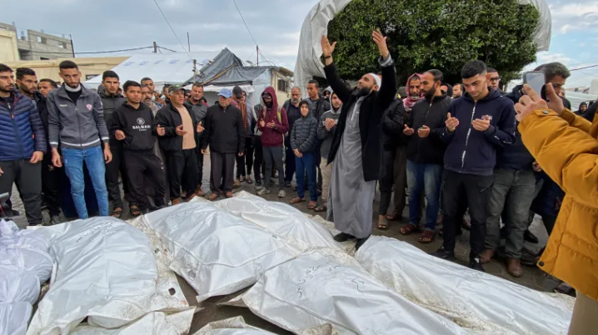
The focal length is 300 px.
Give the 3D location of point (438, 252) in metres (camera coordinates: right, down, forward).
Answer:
(1.56, 0.94, 3.35)

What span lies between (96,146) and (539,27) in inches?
402

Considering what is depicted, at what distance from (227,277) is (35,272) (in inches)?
59.3

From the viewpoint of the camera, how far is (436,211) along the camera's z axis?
376 cm

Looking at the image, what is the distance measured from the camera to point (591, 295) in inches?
41.1

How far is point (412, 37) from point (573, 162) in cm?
743

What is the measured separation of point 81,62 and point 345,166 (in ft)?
98.7

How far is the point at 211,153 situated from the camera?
5.32 m

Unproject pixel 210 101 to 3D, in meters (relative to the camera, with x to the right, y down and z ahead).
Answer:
(-4.96, -3.70, 16.81)

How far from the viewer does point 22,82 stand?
404 centimetres

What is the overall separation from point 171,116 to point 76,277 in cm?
298

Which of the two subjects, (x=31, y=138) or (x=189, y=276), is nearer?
(x=189, y=276)

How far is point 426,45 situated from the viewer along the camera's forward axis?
25.2 ft

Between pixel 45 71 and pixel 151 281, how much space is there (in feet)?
92.9

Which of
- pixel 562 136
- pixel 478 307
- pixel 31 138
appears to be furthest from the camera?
pixel 31 138

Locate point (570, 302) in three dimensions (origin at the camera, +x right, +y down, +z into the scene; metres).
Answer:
(2.04, 1.02, 2.26)

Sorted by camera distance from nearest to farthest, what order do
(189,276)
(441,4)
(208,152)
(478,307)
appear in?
(478,307) → (189,276) → (208,152) → (441,4)

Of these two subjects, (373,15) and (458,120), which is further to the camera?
(373,15)

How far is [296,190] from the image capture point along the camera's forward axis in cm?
566

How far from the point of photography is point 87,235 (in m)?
2.79

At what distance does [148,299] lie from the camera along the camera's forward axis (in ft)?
7.04

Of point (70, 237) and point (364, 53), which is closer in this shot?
point (70, 237)

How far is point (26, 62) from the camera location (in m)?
22.6
